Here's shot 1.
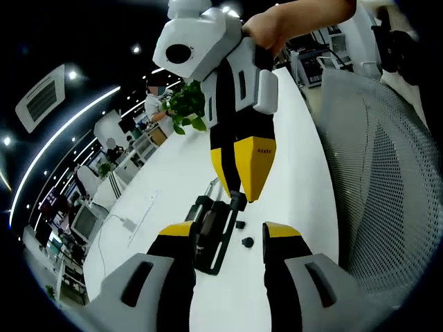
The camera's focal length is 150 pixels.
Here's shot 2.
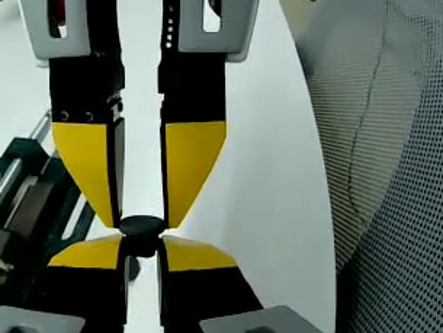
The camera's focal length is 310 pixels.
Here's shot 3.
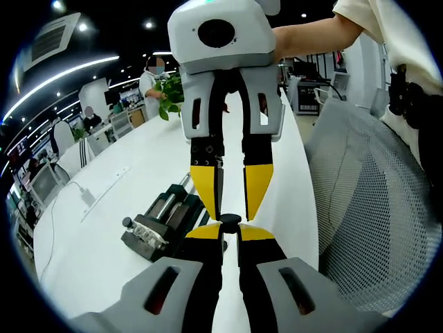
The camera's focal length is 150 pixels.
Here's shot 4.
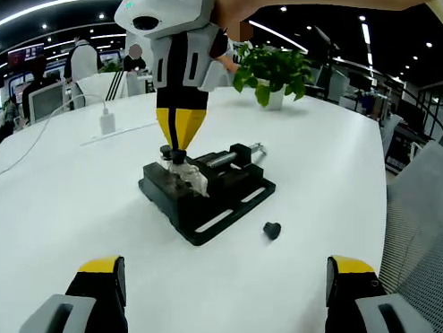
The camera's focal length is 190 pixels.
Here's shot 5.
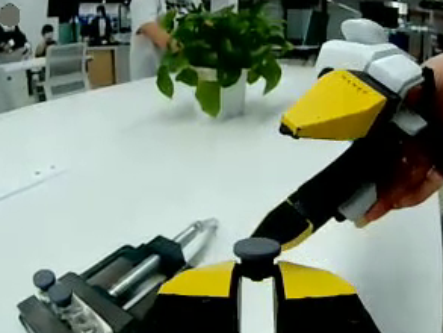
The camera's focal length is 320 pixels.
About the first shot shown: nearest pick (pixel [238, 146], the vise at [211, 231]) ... pixel [238, 146]
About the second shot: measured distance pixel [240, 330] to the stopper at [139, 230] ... 67 mm
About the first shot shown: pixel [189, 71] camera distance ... 121 mm
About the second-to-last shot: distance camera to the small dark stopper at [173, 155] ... 198 mm
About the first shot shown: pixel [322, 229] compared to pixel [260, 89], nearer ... pixel [260, 89]
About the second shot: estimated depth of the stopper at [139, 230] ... 118 mm
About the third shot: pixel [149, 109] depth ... 1366 mm
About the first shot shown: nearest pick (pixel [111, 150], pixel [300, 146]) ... pixel [300, 146]
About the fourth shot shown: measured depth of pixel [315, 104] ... 1222 mm
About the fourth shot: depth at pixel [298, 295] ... 128 mm
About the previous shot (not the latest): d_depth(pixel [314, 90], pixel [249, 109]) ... 1004 mm
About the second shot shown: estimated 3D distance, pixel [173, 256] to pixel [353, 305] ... 173 mm
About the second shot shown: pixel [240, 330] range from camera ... 64 mm
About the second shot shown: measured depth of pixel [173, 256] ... 104 mm
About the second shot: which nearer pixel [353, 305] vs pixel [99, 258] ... pixel [99, 258]
